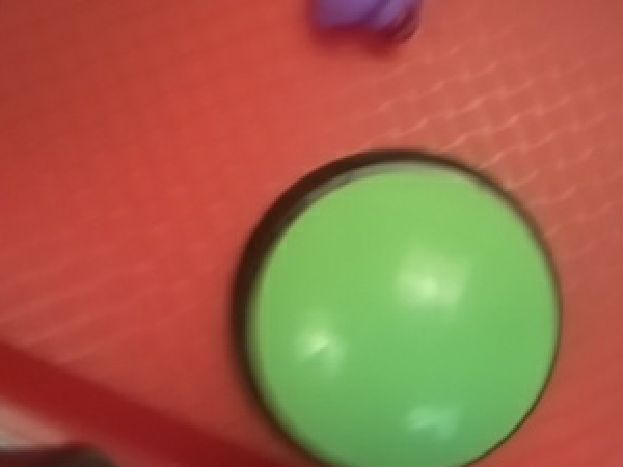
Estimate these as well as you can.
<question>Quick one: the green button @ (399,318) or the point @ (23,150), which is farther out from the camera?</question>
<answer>The point @ (23,150)</answer>
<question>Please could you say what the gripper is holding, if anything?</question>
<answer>Nothing that can be seen</answer>
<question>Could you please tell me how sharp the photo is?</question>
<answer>The photo is rather blurry, with soft edges and little fine detail.</answer>
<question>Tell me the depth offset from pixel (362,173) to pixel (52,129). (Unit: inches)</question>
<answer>1.2 inches</answer>
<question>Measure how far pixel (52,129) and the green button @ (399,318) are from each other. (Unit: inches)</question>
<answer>4.2 inches</answer>
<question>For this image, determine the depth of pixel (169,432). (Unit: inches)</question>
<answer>7.1 inches</answer>
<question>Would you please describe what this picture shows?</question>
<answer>A round, shiny green button with a dark rim sits on a red textured surface, with part of a purple object at the top edge.</answer>
